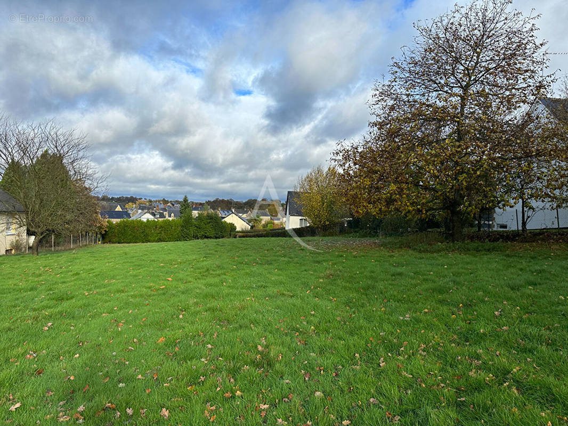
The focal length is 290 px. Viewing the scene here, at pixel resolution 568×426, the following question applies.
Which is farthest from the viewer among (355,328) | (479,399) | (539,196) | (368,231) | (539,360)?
(368,231)

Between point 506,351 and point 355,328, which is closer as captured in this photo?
point 506,351

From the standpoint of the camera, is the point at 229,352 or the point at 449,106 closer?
the point at 229,352

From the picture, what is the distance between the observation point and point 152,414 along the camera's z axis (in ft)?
8.95

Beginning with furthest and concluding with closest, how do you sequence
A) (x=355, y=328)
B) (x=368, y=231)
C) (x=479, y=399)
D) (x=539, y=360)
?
(x=368, y=231) > (x=355, y=328) > (x=539, y=360) > (x=479, y=399)

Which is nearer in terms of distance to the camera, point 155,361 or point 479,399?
point 479,399

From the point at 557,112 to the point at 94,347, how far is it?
834 inches

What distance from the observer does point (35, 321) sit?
16.8ft

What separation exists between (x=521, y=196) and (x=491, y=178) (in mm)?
1198

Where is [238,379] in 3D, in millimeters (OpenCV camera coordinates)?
(-516, 1885, 3262)

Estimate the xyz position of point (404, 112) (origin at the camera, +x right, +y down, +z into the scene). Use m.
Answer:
(5.00, -4.20, 11.98)

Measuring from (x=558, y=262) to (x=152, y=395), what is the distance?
978 centimetres

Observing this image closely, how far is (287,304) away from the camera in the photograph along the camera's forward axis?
5.75 m

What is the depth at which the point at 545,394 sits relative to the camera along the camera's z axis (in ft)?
8.72

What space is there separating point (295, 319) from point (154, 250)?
12.6 metres

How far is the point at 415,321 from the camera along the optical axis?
4.59 metres

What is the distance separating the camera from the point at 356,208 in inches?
518

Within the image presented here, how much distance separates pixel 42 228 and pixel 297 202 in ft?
86.6

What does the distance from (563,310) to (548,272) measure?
9.35 feet

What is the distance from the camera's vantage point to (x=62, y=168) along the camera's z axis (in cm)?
1808

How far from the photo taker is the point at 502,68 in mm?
11180

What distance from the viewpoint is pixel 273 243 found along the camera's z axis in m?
16.9

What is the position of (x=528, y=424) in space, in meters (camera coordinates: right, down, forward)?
(1.98, 1.72, 2.33)
